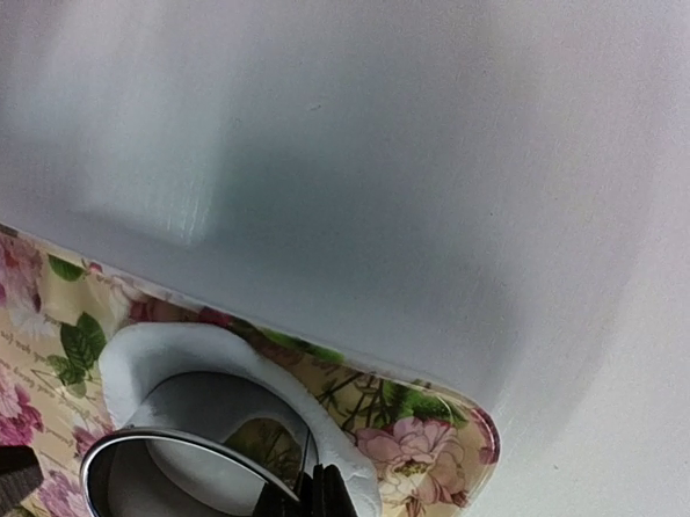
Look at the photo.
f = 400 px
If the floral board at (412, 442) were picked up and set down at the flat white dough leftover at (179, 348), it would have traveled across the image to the left.
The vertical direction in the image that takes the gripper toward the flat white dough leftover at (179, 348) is up.
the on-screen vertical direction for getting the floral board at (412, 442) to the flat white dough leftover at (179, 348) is up
